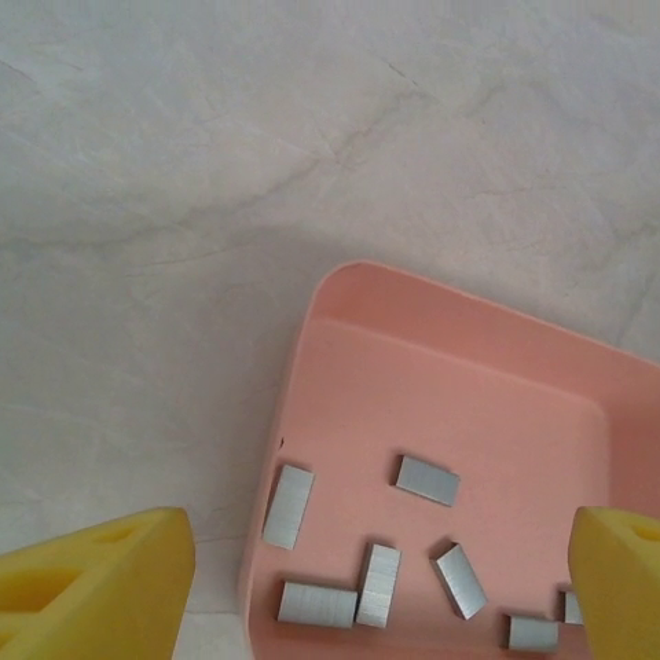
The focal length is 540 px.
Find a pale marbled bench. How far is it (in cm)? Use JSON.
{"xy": [220, 165], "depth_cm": 21.7}
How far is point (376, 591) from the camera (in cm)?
19.3
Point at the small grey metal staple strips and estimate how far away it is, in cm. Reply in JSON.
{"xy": [428, 480], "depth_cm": 21.2}
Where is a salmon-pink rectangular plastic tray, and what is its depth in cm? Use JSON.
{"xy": [495, 413], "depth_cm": 24.0}
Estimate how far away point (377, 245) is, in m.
0.239
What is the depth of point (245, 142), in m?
0.225
